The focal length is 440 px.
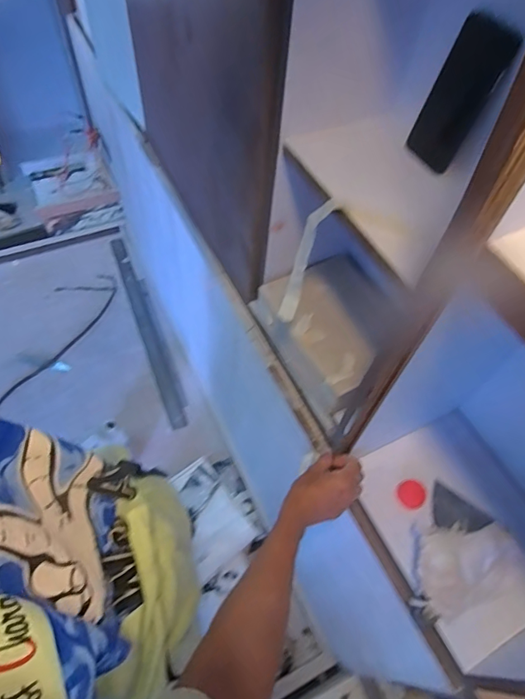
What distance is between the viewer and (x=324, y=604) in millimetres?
1016

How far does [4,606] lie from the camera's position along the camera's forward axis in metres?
0.190

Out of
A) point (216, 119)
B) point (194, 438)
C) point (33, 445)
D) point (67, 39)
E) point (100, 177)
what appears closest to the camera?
point (33, 445)

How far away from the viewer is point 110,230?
198.9cm

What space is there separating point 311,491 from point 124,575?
1.000ft

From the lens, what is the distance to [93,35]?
1.603 metres

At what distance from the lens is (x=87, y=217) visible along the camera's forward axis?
1937mm

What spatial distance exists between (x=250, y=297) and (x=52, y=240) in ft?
4.543

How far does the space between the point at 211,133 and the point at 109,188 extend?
1.256 m

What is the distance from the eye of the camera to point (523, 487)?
0.729m

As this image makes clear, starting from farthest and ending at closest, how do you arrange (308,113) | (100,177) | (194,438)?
1. (100,177)
2. (194,438)
3. (308,113)

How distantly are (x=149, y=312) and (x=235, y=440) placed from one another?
0.706m

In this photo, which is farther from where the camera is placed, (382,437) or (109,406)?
(109,406)

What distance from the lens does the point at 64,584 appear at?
0.280m

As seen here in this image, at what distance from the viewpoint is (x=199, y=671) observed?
15.07 inches

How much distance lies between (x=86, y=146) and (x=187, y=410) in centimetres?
128.3

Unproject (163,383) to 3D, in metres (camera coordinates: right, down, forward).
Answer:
(-0.364, 0.125, 1.626)

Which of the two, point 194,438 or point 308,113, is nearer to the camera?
point 308,113

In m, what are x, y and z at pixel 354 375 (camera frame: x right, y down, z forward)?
(0.154, 0.044, 0.744)

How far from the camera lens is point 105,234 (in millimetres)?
1988

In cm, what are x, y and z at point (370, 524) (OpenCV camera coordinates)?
(17.1, 27.8, 70.7)

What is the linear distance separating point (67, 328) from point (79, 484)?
58.68 inches

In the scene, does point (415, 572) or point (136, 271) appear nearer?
point (415, 572)
